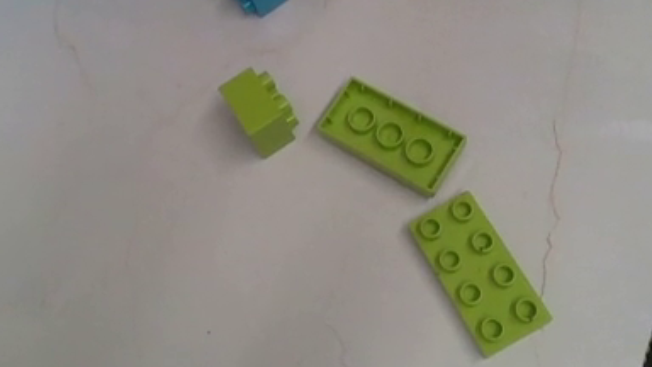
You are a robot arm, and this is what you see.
- Is a small rightward camera yaw a good way to centre the lime plate studs-up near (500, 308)?
= yes
- If the gripper pushed the lime plate studs-up sideways away from itself, which way would the lime plate studs-up slide, left or right, from the camera's view?
= right
- If someone viewed this photo upside down, would the lime plate studs-up look higher than the lime green lego near (406, 143) to them?
= yes
